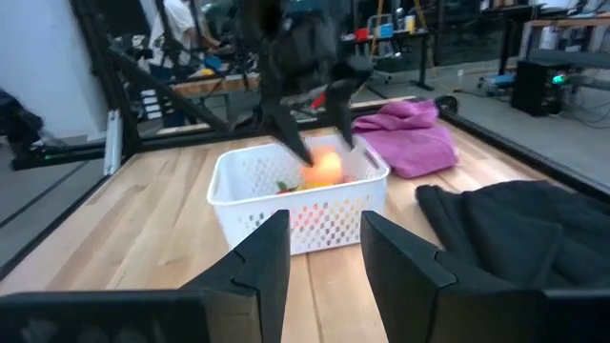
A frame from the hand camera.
The peach located at <324, 169> is located 11.2 in from the end effector's fingertips.
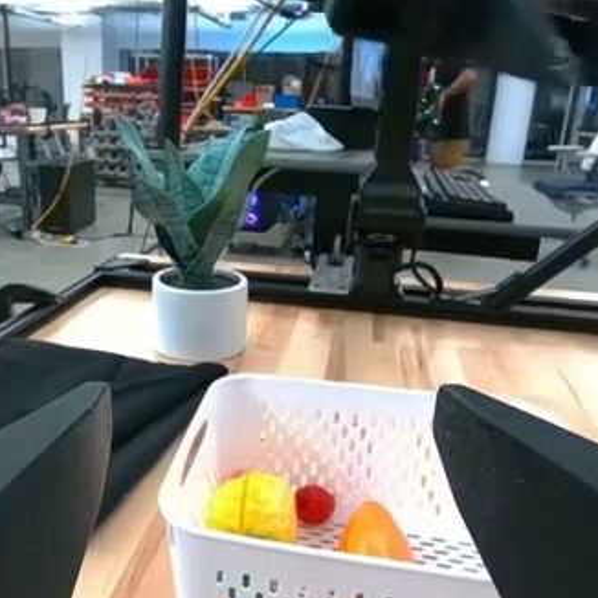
The red berry located at <314, 503> is located 12.4 in from the end effector's fingertips.
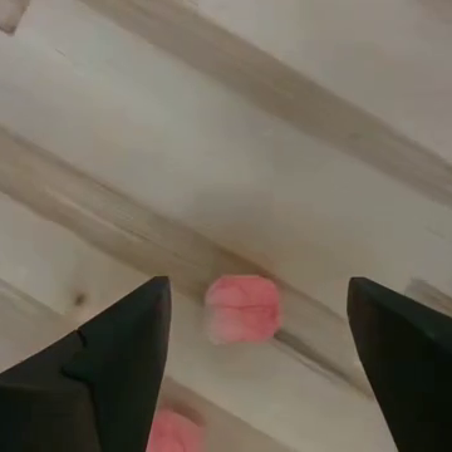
The small pink-red berry located at <242, 308> is located 1.7 in from the end effector's fingertips.
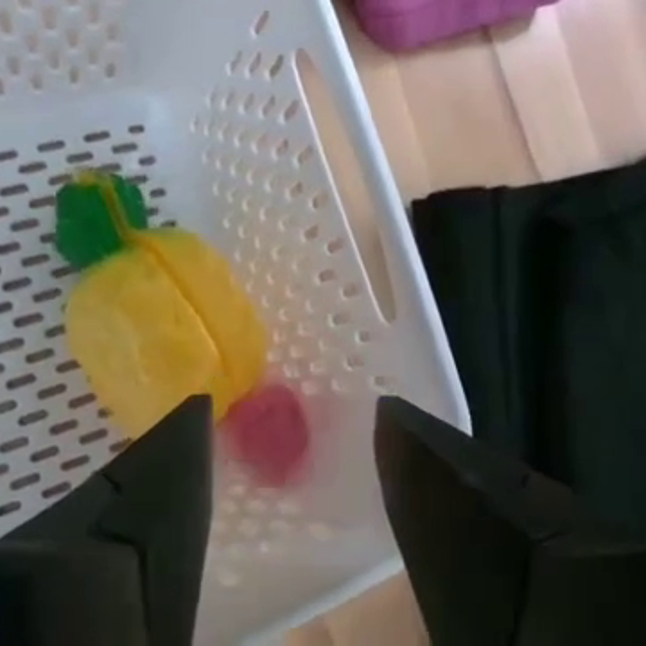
The yellow lemon located at <160, 332> is located 2.5 in from the end effector's fingertips.
